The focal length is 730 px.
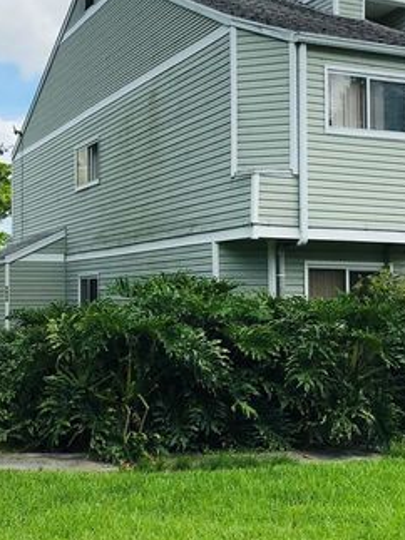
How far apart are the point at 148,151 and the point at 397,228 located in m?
5.28

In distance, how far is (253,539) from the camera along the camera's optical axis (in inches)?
190

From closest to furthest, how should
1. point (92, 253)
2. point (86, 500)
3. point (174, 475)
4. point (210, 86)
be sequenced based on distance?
point (86, 500) < point (174, 475) < point (210, 86) < point (92, 253)

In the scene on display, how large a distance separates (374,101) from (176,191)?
152 inches

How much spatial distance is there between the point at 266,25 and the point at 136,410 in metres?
6.87

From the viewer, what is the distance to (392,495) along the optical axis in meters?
6.09

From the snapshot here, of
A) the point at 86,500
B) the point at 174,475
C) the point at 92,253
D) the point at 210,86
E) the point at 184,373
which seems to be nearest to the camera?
the point at 86,500

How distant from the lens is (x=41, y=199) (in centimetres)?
2074

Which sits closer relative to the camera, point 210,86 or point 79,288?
point 210,86

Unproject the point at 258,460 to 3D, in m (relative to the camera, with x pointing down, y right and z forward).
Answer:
(2.05, 0.60, 7.89)

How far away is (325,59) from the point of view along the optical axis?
1206 cm

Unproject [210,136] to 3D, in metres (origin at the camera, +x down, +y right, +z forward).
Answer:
(-2.34, 0.13, 12.68)

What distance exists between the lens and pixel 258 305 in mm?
9361

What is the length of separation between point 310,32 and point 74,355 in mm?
6843

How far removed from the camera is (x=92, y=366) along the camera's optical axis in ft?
27.6

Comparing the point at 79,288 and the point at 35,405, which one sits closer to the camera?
the point at 35,405

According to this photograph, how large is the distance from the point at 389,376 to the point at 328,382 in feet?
3.26

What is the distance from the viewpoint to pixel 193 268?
12.9 m

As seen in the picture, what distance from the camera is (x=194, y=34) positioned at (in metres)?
13.3

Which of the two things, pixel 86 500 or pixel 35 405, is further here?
pixel 35 405

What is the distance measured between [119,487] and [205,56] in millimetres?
8681

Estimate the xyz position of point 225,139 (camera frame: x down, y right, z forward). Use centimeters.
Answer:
(-219, 37, 1220)

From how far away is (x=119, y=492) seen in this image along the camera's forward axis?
627cm
